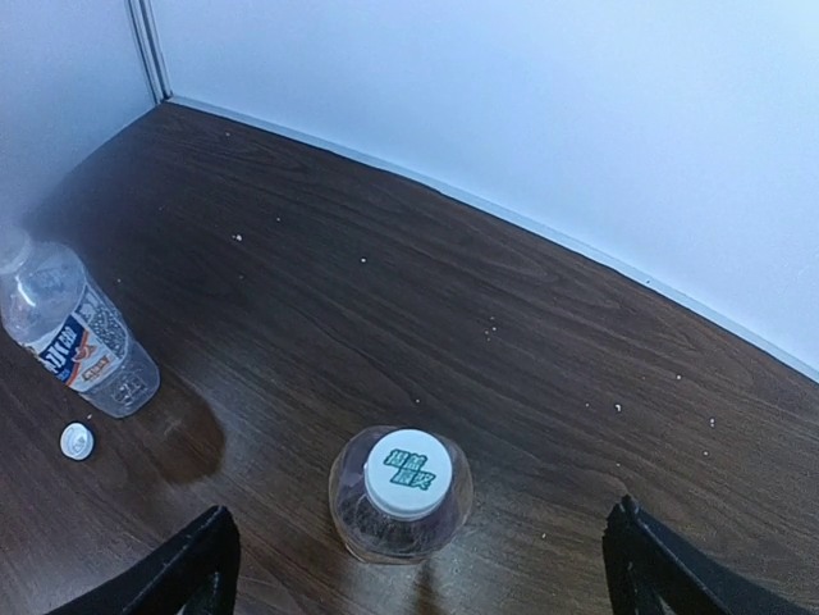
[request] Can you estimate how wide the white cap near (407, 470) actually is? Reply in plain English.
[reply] Close to 2.9 cm.
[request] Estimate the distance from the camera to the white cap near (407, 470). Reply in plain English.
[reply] It's about 13.8 cm away.
